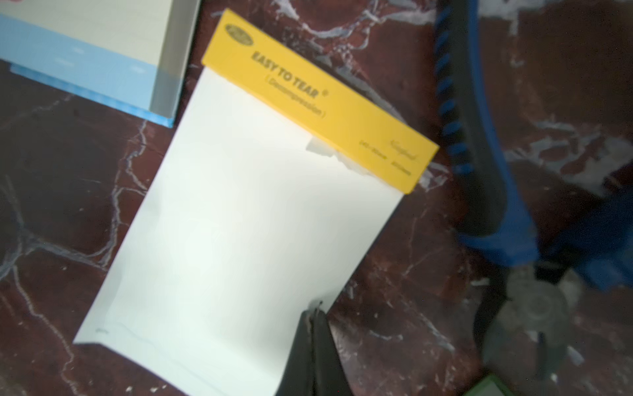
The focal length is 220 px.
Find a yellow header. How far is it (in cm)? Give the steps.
Pixel: (245, 55)
Edges: (213, 35), (423, 170)
Apparent span = √((423 - 213)² + (170 - 35)²) = 250 px
Actual span ≈ 9.1 cm
Distance from the camera = focal length × actual span / apparent span = 220 × 9.1 / 250 = 8.0 cm
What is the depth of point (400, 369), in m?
0.106
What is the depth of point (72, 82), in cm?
9.7
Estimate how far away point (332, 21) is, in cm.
9.7
